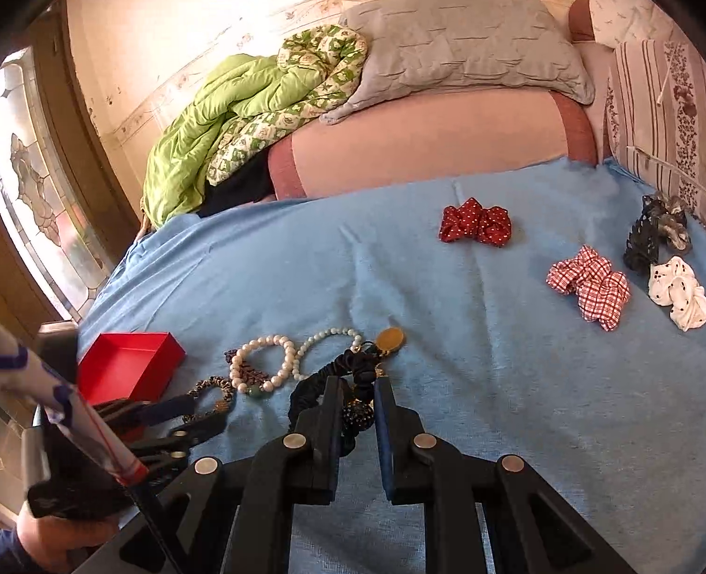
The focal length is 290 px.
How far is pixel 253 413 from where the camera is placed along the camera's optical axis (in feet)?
0.685

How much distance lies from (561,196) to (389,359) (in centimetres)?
38.5

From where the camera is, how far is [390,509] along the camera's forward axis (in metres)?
0.129

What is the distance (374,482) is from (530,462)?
0.098m

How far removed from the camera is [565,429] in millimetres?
131

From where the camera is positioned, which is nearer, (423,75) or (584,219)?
(584,219)

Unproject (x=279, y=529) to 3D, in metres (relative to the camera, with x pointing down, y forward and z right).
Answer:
(0.051, 0.043, -0.016)

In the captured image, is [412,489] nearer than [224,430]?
Yes

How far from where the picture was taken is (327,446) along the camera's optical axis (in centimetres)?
7.5

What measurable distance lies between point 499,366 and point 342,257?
0.796 ft

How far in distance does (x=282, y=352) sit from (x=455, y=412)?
0.169 meters

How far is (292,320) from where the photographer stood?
299 mm

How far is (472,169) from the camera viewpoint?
0.533 m

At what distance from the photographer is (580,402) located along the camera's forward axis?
14.0 centimetres

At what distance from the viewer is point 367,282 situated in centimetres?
31.8

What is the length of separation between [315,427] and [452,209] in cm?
32.1

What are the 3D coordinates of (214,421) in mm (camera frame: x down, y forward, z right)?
(103, 188, -110)

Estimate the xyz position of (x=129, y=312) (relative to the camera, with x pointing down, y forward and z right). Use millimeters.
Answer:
(39, 441, -441)

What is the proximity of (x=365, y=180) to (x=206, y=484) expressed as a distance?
621 millimetres

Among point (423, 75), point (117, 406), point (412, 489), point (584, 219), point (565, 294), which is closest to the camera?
point (412, 489)

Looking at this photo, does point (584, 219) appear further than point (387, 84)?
No

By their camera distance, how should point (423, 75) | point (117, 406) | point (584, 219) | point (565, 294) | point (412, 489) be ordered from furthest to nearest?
point (423, 75) > point (584, 219) > point (565, 294) > point (117, 406) > point (412, 489)

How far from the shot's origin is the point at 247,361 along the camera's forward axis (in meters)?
0.267
